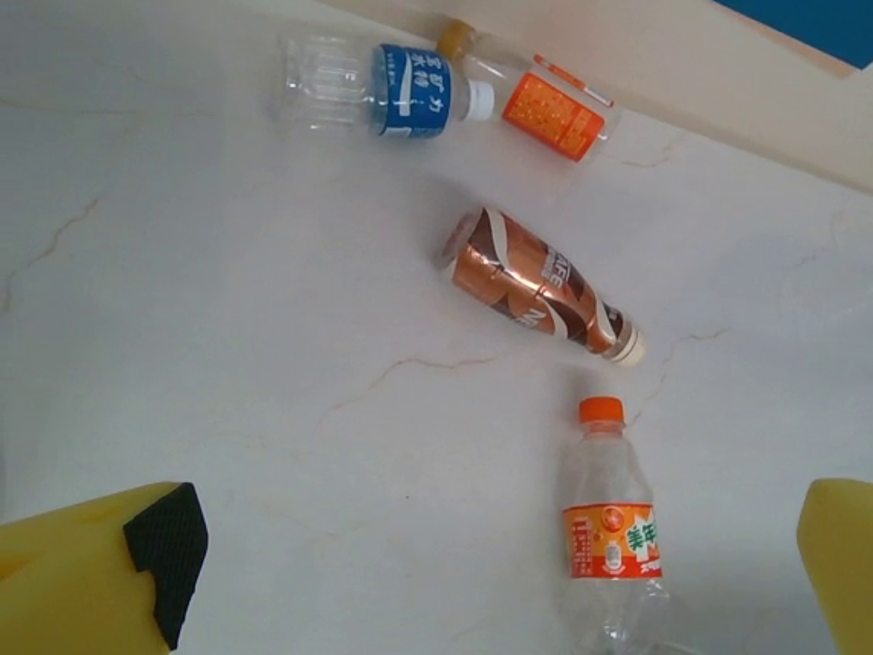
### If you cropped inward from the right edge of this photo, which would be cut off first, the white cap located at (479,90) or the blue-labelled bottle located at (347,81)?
The white cap.

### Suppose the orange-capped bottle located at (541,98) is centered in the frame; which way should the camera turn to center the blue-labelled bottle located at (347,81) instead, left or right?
Left.

